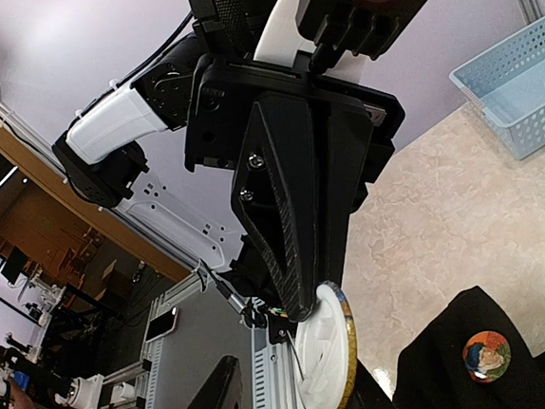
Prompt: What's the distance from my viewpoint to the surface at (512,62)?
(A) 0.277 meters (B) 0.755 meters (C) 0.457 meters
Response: C

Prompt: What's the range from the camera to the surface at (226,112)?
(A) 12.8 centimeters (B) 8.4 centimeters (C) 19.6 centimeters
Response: A

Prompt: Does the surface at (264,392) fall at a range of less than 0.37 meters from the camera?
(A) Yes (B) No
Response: B

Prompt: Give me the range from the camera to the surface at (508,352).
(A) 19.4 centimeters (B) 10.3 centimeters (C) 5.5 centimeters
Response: A

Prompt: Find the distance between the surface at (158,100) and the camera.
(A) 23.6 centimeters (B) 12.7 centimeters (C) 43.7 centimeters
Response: A

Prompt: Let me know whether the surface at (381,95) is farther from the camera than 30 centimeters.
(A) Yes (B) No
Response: B

